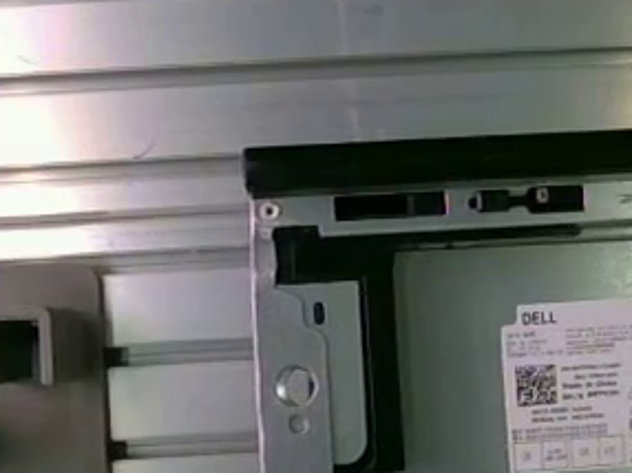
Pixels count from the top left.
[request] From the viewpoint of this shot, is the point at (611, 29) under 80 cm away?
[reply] Yes.
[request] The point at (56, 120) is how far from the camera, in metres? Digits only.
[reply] 0.385
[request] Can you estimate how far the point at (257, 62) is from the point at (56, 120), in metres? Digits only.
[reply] 0.091
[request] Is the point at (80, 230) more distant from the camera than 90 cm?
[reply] No.
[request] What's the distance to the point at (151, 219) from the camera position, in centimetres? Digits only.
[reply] 38.1
